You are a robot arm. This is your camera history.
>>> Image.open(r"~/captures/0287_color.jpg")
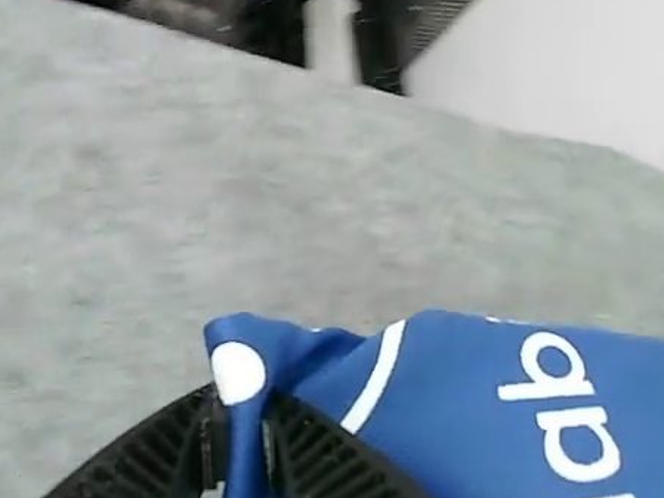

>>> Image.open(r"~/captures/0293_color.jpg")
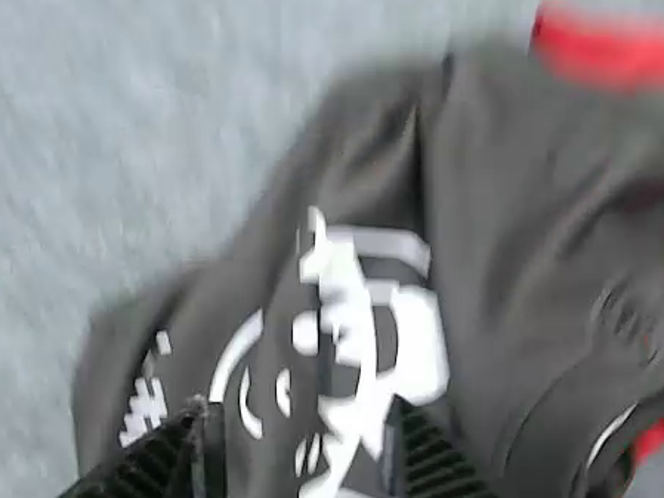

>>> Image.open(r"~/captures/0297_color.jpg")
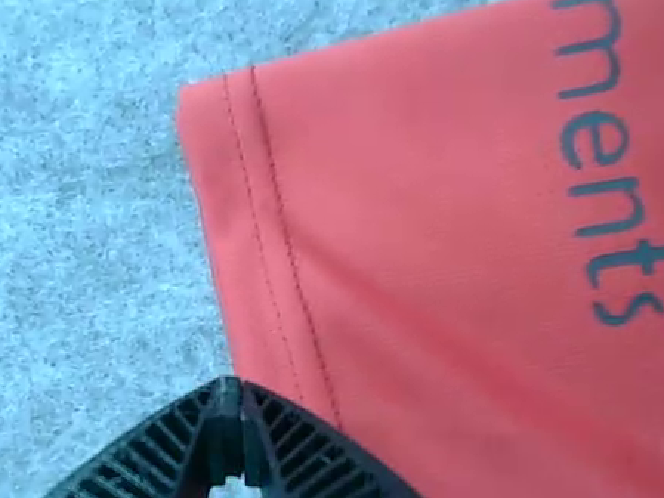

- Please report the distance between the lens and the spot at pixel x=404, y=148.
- 5.7 inches
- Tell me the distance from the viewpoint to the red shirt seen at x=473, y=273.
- 5.5 inches
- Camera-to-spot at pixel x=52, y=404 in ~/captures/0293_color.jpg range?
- 9.5 inches
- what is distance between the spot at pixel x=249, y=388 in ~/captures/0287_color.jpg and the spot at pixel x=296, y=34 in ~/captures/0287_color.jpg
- 48.0 inches
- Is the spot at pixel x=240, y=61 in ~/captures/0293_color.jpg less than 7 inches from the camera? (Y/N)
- N
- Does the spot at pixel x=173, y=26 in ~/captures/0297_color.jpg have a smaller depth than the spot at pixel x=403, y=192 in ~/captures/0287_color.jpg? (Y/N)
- Y
